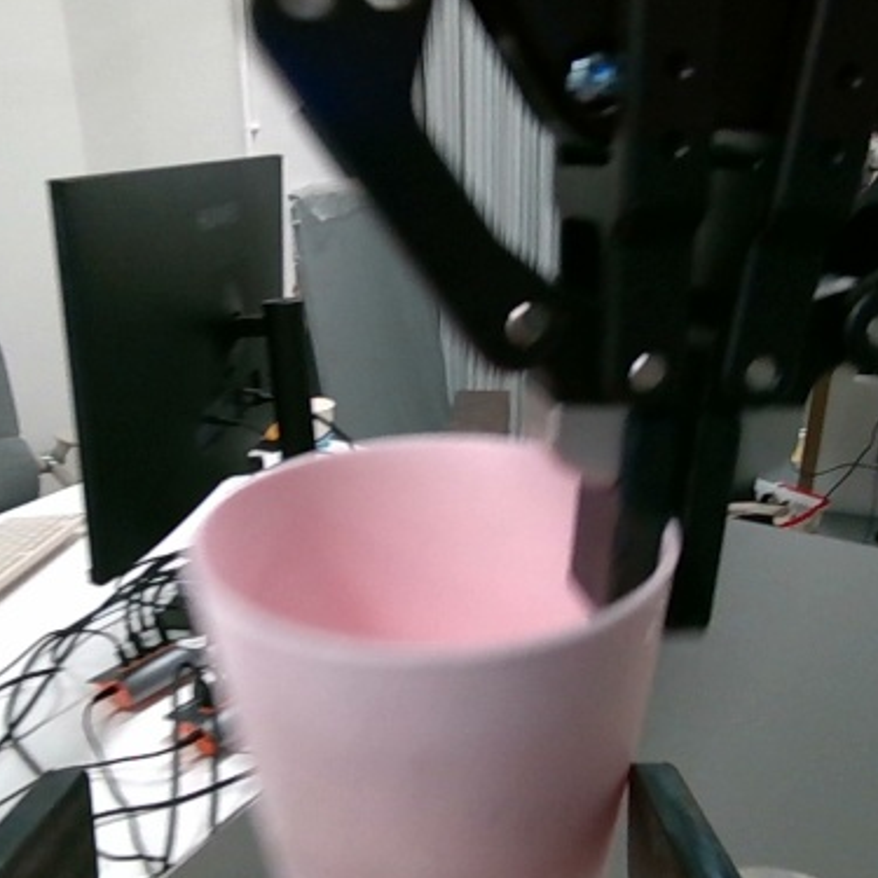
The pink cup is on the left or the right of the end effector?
Right
